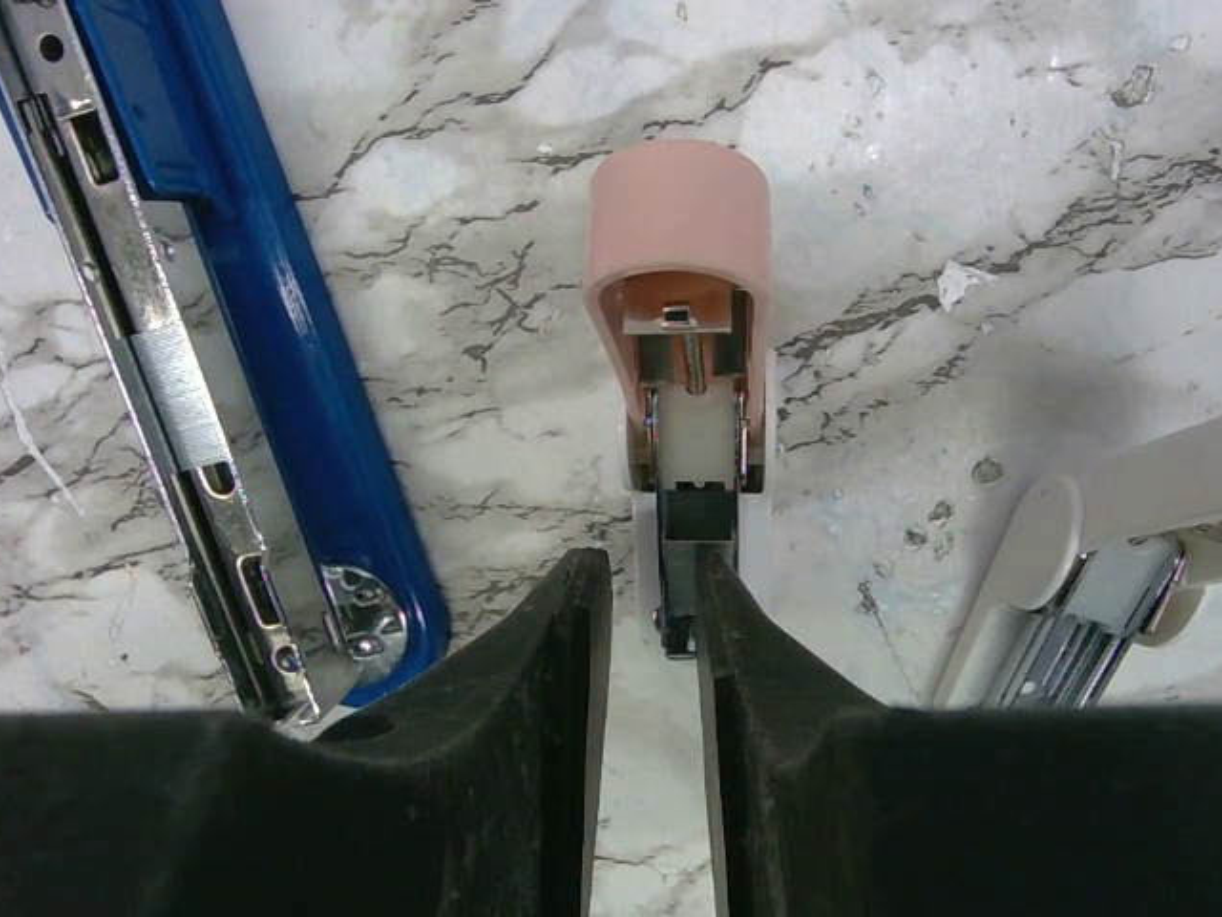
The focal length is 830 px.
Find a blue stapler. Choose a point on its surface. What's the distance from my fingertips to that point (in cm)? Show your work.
Where the fingertips would meet: pixel (650, 568), depth ≈ 14.9 cm
Blue stapler: pixel (119, 85), depth ≈ 13.0 cm
Forward = object depth − fingertip depth = 13.0 − 14.9 = -1.9 cm
Right of the fingertips ≈ -8.4 cm
Down from the fingertips ≈ -7.9 cm
Total distance = √(forward² + right² + down²) = √((-1.9)² + (-8.4)² + (-7.9)²) = 11.7 cm
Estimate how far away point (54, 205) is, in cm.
13.2
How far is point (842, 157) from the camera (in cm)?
15.0
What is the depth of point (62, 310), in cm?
16.8
